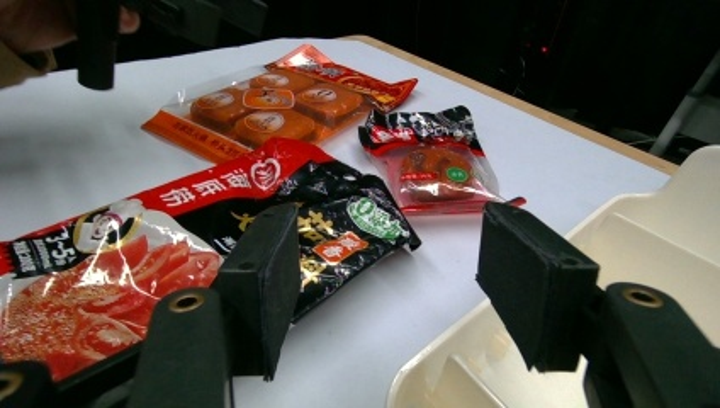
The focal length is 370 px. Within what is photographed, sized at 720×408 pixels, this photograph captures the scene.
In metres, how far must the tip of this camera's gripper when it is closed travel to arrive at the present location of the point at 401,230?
0.116

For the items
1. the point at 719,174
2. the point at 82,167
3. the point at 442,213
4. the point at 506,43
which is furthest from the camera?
the point at 506,43

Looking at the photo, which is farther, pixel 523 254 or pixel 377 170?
pixel 377 170

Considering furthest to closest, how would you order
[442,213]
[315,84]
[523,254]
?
[315,84], [442,213], [523,254]

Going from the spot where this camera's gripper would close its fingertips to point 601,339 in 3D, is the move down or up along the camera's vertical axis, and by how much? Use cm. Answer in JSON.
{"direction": "down", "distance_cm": 1.7}

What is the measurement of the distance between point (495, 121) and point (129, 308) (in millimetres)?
381

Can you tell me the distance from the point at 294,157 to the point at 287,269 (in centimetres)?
20.1

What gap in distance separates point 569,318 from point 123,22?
1.085ft

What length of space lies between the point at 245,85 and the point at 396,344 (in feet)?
1.045

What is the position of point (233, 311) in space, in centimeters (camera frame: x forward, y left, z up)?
(6.8, 2.3, -2.0)

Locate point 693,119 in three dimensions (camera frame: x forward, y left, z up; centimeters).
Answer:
(131.3, -119.7, 30.0)

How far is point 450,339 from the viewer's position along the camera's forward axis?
5.81 inches

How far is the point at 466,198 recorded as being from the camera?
28.0 cm

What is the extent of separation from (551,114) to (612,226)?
0.324 meters

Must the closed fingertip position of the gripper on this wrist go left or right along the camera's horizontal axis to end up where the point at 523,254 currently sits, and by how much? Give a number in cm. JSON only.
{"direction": "right", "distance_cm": 2.6}

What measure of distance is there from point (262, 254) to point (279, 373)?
0.134 m

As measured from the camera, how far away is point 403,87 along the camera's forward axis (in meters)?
0.438

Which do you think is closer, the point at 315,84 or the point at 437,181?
the point at 437,181

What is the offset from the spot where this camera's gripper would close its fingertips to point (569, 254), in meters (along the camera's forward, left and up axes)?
(-0.041, -0.032, -0.003)

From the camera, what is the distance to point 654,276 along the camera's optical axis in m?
0.191

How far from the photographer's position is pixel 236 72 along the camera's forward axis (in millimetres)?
444

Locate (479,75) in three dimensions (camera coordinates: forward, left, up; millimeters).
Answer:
(1606, -525, 559)

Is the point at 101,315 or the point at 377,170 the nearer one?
the point at 101,315

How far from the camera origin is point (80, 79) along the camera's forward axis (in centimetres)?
28.1

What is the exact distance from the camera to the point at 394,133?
35.8cm

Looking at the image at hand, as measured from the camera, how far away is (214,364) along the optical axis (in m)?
0.051

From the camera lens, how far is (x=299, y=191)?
0.255 meters
